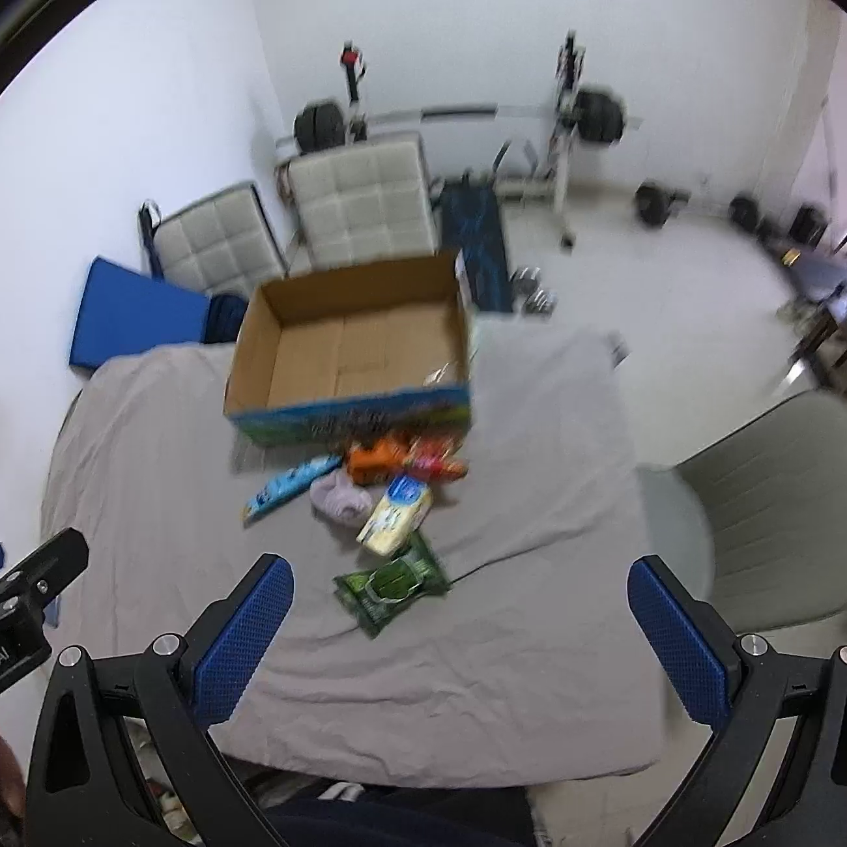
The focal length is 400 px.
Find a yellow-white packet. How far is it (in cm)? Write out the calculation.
Position in the image: (397, 515)
Opposite edges: (373, 554), (419, 481)
Apparent size = sqrt((419 - 373)^2 + (554 - 481)^2) = 86 px
Real size: about 9.7 cm
Depth = focal length * real size / apparent size = 400 * 9.7 / 86 = 45.1 cm
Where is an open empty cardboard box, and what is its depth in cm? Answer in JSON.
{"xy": [353, 345], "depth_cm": 61.4}
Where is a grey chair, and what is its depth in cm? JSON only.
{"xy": [783, 502], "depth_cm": 51.4}
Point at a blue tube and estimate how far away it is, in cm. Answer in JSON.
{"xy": [288, 485], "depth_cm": 49.7}
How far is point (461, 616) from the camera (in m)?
0.43
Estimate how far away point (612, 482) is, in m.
0.49
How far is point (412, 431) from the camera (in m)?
0.53
